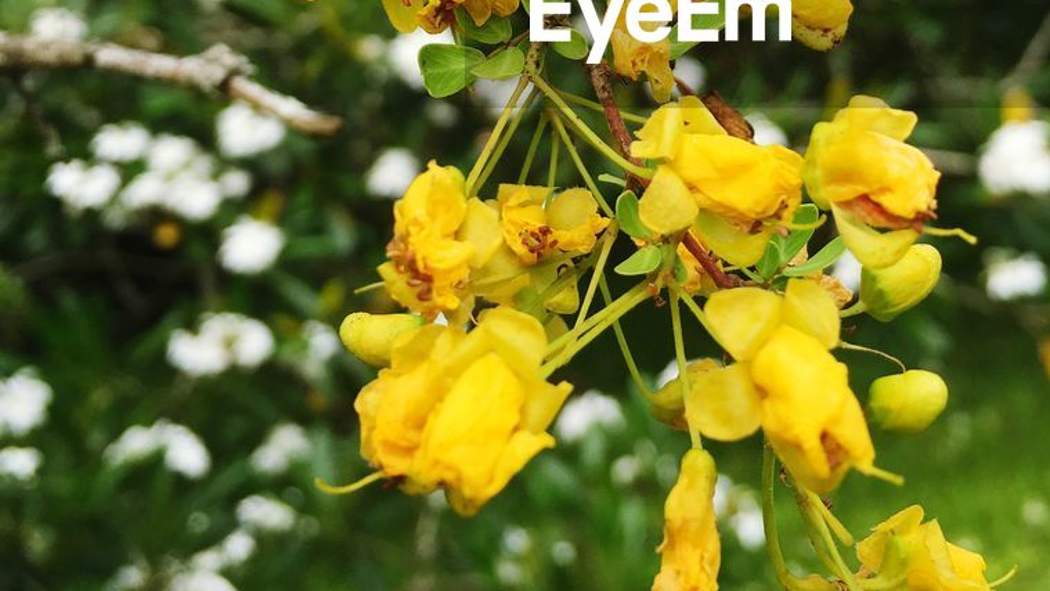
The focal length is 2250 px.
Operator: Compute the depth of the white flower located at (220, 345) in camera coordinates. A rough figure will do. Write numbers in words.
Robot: thirty-four inches
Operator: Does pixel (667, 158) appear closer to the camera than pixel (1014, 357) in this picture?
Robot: yes
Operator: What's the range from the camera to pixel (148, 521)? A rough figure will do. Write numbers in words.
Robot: thirty-one inches
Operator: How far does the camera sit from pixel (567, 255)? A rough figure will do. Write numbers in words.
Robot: ten inches
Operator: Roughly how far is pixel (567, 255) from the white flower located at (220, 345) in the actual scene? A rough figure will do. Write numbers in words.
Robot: twenty-five inches
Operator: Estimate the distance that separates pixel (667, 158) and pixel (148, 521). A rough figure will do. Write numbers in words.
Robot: twenty-four inches
